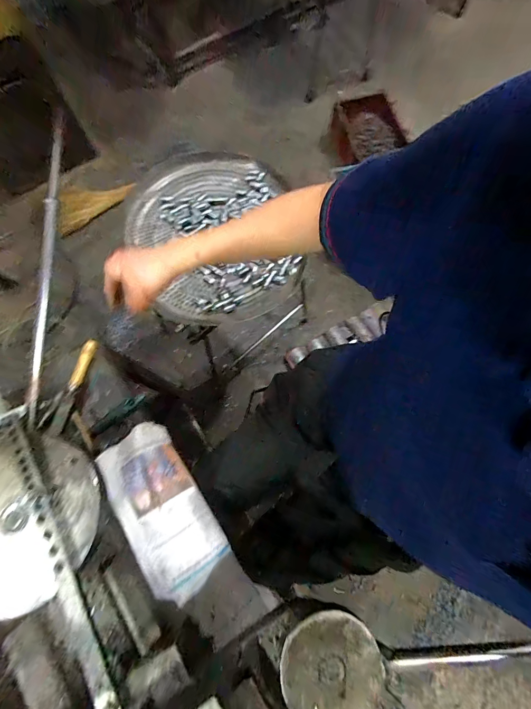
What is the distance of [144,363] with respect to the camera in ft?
4.388

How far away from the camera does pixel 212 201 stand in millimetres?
708

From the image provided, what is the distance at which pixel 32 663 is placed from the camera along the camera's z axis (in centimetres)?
36.3

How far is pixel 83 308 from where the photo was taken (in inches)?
55.67

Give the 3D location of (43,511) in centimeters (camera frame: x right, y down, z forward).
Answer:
(-25.0, 17.6, 36.4)

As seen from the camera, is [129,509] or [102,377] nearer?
[129,509]

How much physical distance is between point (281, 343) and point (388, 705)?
108.2 centimetres

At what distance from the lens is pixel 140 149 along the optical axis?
63.55 inches

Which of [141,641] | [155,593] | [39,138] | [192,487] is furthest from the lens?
[39,138]

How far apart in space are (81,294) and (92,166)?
2.134 feet

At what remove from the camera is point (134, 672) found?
13.34 inches

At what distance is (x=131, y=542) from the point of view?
0.457m

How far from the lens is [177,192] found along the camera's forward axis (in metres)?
0.707

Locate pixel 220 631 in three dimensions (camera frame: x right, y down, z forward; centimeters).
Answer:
(-6.1, 37.3, 43.6)

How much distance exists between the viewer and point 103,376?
0.561m

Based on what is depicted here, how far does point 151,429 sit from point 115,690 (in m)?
0.300

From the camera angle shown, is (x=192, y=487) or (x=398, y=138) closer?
(x=192, y=487)

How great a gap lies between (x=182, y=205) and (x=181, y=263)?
0.365m

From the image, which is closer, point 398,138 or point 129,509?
point 129,509

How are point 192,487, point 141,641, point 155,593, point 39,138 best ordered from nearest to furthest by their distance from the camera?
point 141,641, point 155,593, point 192,487, point 39,138

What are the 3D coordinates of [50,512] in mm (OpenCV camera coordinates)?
(-243, 178, 366)

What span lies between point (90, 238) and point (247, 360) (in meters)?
0.921

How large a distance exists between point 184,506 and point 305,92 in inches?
78.58
